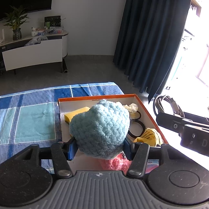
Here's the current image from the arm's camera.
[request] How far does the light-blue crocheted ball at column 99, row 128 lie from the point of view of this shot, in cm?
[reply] I'd say 10.6 centimeters.
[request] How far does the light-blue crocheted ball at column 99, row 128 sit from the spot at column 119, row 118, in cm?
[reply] That's roughly 2.3 centimeters.
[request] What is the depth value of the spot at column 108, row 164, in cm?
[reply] It's about 17.2 centimeters away.
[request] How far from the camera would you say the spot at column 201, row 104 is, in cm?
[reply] Estimated at 130.4 centimeters.
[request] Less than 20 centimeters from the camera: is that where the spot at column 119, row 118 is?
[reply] yes
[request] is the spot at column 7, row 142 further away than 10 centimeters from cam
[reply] yes
